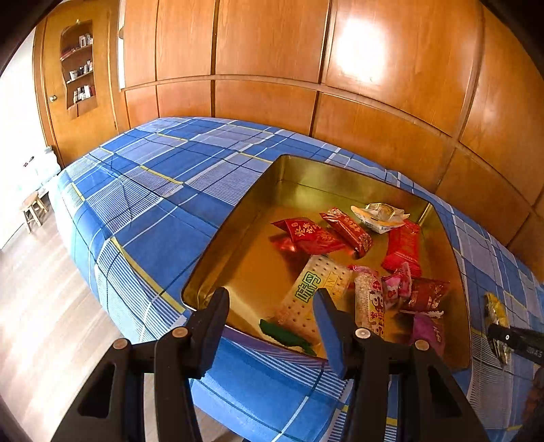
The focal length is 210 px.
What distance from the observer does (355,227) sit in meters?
0.253

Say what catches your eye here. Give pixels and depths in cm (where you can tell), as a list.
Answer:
- wood-panelled wall (272, 51)
- blue plaid bedcover (163, 190): 31.4 cm
- small wooden stool (32, 211)
- rectangular gold-lined metal tin (435, 220): 24.9 cm
- pale perforated cracker packet (304, 305): 17.4 cm
- clear-wrapped pastry (381, 216)

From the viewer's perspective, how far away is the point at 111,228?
0.243 metres

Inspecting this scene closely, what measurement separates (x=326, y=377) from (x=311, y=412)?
0.036m

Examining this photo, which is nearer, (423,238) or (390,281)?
(390,281)

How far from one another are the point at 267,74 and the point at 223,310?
0.627m

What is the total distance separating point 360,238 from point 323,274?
82 mm

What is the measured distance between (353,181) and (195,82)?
27.14 inches

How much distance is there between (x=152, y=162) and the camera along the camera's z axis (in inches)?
15.25

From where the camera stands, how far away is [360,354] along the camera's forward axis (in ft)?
0.214

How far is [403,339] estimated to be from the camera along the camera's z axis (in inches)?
6.71

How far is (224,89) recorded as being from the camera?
0.562 m

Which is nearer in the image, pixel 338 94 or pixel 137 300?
pixel 137 300

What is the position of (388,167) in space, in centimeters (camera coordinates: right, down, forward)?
(31.9, -18.8, 47.7)

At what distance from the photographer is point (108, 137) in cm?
161.3

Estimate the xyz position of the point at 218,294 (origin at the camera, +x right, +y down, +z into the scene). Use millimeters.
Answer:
(-27, 30, 103)

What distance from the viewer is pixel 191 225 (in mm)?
262

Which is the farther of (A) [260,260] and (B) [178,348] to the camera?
(A) [260,260]
